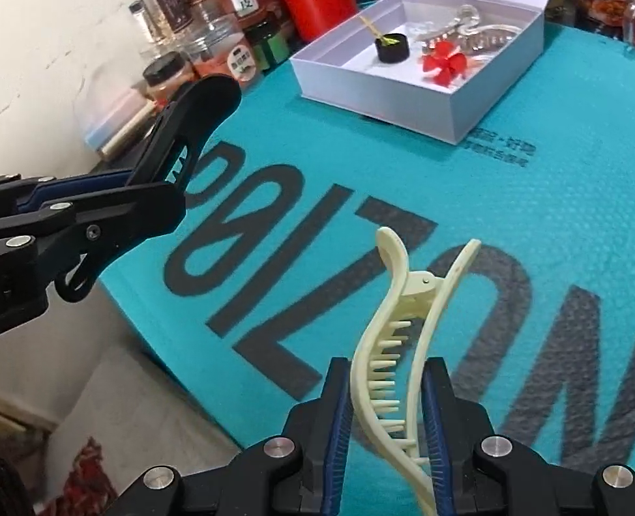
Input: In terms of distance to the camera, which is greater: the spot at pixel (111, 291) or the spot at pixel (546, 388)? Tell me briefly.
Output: The spot at pixel (111, 291) is farther.
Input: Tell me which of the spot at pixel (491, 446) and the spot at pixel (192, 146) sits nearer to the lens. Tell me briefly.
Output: The spot at pixel (491, 446) is closer to the camera.
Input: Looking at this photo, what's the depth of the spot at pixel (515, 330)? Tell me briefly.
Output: Looks like 9.4 in.
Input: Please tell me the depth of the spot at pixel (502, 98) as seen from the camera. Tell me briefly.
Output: Maybe 14.4 in.
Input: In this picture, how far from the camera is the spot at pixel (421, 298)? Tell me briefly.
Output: 4.6 in, roughly.
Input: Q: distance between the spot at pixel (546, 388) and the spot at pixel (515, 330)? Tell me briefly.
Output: Approximately 1.8 in.
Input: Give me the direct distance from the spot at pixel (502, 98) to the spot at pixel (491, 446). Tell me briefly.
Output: 15.5 in
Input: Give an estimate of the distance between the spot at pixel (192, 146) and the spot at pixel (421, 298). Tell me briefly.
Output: My estimate is 4.1 in.
